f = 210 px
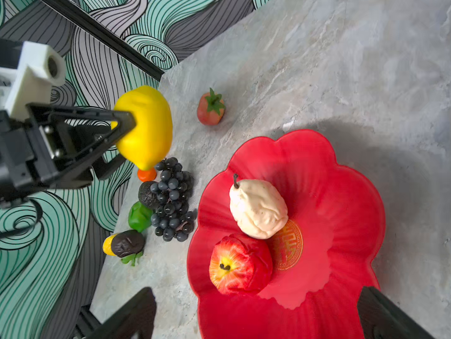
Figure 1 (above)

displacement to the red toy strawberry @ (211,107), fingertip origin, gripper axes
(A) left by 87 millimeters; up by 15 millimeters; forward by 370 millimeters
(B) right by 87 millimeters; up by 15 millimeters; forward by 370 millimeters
A
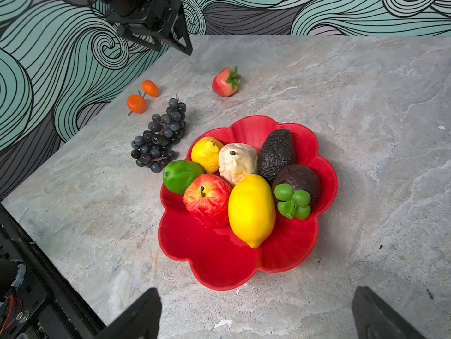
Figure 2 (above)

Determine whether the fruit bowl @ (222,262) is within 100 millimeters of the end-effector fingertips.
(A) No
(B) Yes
A
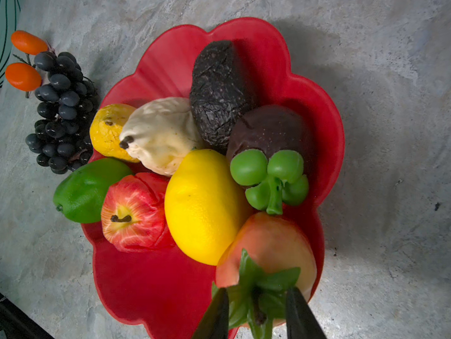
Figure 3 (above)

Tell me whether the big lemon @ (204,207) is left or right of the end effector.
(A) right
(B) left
B
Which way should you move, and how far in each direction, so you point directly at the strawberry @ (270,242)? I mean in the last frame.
right by 8 millimeters; up by 14 millimeters
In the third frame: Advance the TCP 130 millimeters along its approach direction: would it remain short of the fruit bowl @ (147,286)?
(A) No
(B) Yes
A
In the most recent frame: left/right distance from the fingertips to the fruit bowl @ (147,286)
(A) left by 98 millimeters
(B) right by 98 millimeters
A
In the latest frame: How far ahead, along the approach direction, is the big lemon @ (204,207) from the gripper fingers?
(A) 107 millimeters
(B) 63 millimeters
B
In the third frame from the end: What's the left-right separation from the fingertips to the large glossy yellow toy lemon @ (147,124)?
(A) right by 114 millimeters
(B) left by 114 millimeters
B
